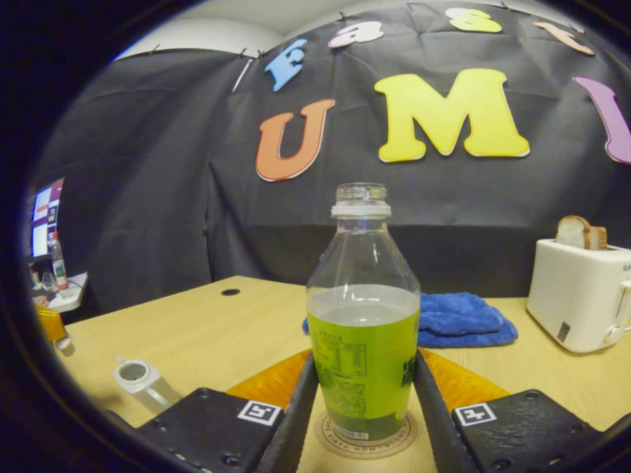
Query: How far is point 287,418 located from point 442,256? Measure in centimetres. Leave out the unit.
Result: 48.1
Query: what depth is point 352,224 at
Measure in centimetres. Leave out the unit.
Result: 11.4
Query: Distance from point 269,279 to point 247,111? Measure in centimetres. Leave out the unit.
Result: 88.9
Query: Estimate depth: point 269,279. Measure in centimetres. Leave out the unit.
Result: 80.1
Query: Please tell me whether point 445,204 or point 287,418 is farther from the camera.
Result: point 445,204
Query: Out of point 426,133 and point 247,111, which one is the farther away?
Result: point 247,111
Query: Depth estimate for point 442,256, please. Measure in centimetres. Leave out the unit.
Result: 44.8
